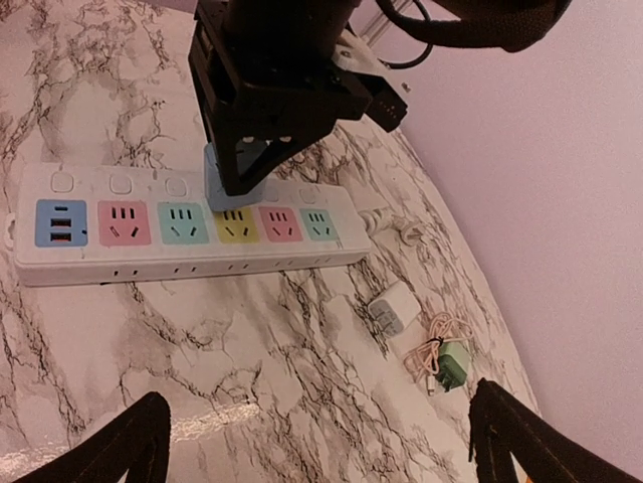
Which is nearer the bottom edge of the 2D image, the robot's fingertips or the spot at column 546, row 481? The spot at column 546, row 481 is nearer the bottom of the 2D image than the robot's fingertips.
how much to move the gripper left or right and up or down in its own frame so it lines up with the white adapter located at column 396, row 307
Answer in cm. It's 7.9 cm to the right and 11.0 cm down in the gripper's frame.
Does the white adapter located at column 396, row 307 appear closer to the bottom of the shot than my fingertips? No.
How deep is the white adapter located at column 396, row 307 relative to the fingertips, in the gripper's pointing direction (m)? 0.196 m from the fingertips.
